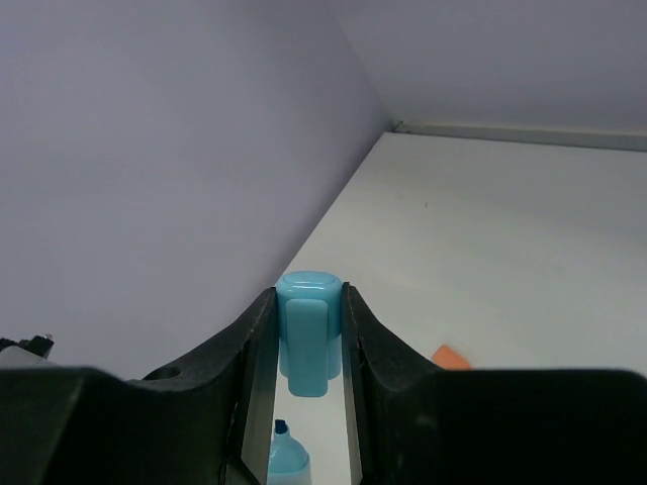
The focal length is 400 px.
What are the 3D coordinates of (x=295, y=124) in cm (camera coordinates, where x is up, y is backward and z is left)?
(19.5, -64.7, 4.8)

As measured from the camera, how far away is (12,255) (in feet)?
1.490

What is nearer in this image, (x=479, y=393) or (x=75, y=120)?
(x=479, y=393)

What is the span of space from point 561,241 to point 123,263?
1.799ft

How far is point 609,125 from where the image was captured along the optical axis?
0.494 m

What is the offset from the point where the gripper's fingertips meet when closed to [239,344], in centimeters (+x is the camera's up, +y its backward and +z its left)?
(-0.4, 5.7, 1.5)

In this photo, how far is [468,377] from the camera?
0.034m

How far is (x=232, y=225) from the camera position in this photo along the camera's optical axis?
0.623 m

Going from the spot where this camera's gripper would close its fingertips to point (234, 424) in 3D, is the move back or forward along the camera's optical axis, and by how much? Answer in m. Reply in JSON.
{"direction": "back", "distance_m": 0.077}

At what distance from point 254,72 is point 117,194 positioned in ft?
0.846

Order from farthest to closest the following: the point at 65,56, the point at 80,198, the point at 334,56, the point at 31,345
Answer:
the point at 334,56 > the point at 80,198 > the point at 65,56 > the point at 31,345

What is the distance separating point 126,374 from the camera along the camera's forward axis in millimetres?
578

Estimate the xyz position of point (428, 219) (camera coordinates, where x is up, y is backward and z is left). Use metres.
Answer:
(0.037, -0.577, -0.148)

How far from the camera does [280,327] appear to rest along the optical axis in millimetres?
137

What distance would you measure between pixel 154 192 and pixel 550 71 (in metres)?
0.527

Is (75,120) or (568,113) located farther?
(568,113)

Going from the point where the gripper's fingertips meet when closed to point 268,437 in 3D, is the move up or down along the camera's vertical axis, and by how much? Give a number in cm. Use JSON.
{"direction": "down", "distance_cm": 3.4}

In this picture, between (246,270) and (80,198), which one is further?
(246,270)

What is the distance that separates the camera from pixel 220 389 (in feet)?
0.215

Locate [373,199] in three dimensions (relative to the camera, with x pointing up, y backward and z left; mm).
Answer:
(76, -664, -80)

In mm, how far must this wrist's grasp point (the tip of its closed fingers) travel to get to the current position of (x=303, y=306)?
18

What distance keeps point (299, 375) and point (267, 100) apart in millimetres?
539

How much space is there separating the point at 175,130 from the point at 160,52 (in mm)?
96

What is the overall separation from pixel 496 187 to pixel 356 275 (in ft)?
0.755

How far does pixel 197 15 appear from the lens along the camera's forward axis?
0.511 m

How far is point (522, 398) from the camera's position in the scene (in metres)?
0.033

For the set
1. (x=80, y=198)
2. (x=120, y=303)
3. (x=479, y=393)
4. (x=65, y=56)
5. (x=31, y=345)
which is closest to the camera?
(x=479, y=393)
